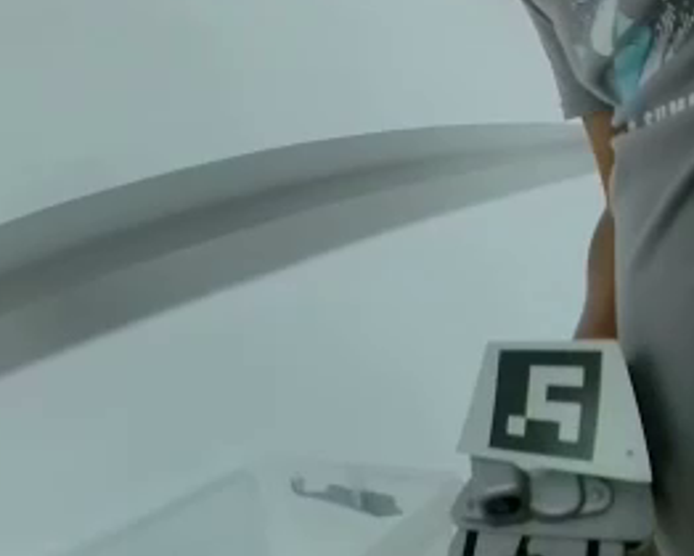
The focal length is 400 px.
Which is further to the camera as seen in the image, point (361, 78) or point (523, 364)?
point (361, 78)

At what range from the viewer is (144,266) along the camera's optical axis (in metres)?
0.58

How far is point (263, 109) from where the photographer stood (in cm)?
61.7

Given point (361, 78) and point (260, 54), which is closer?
point (260, 54)

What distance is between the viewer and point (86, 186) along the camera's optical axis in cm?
41.9

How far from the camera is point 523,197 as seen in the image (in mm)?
1382

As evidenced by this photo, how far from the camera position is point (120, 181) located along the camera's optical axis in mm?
448

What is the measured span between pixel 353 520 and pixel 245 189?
0.56 meters

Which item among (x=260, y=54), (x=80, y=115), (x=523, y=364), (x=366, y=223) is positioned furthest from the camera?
(x=366, y=223)

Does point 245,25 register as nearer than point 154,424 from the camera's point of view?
No

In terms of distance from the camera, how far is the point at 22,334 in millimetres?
439

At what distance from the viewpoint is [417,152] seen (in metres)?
1.02

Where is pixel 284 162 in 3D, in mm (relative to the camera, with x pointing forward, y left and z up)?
(687, 99, 198)

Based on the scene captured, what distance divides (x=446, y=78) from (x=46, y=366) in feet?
3.47

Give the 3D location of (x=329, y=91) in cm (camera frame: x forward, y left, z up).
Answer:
(72.3, 1.8, 33.4)

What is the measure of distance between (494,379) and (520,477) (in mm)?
52

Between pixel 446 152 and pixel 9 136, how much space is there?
1.02m

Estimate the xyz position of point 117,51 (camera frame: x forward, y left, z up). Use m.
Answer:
(0.504, 0.305, 0.351)

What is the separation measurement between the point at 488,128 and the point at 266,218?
2.201 feet

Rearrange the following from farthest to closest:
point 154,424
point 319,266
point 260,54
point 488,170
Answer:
point 488,170, point 319,266, point 260,54, point 154,424

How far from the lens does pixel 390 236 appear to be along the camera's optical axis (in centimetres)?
93.0

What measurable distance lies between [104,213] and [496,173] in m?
1.18

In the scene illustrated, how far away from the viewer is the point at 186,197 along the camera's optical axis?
600 millimetres
